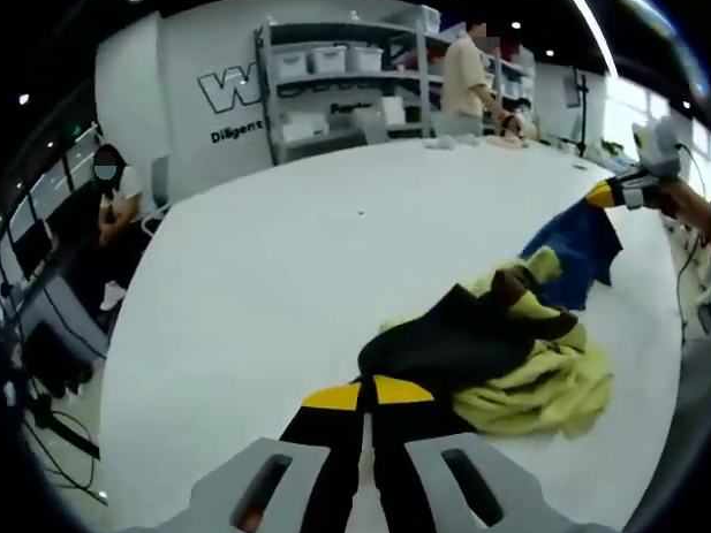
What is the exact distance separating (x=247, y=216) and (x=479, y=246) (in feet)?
1.471

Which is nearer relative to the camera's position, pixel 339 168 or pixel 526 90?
pixel 339 168

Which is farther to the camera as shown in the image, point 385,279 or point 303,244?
point 303,244

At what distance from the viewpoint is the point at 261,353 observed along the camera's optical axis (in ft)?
0.708

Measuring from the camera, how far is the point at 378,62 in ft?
5.419

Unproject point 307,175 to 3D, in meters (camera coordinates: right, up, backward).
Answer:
(-0.144, 0.269, -0.682)

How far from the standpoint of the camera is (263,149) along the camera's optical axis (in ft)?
7.101

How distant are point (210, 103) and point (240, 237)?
2.276 metres

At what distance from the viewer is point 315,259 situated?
1.085ft

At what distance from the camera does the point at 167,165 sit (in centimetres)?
152.4

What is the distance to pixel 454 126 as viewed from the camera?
3.856 ft

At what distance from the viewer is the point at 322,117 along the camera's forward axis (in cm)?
204.0

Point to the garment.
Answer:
(496, 349)

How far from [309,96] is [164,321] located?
8.558ft

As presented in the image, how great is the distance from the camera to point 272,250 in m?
0.361

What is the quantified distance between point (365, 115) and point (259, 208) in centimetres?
167.4

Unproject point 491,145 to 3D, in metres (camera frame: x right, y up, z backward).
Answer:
(0.690, 0.622, -1.001)

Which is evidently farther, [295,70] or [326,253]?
[295,70]
